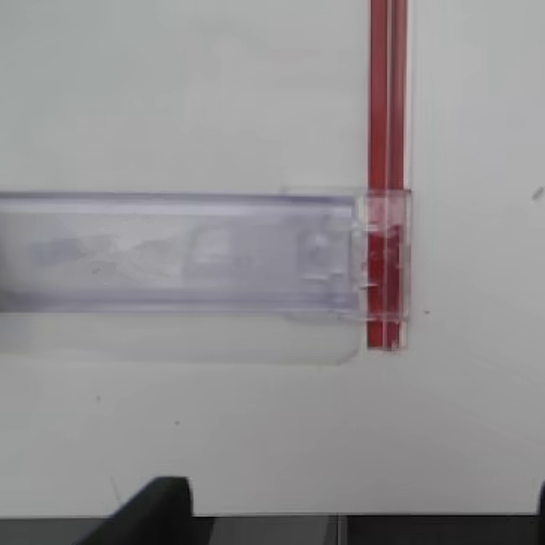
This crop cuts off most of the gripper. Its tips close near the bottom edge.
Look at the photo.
How far does the TCP still need to travel forward to reach the level of the red strip at (387, 276)? Answer in millimetres. Answer: About 107 millimetres.
sideways + vertical offset from gripper axis to the red strip at (387, 276)
Answer in millimetres. Answer: Translate 7 millimetres to the right and 12 millimetres up.
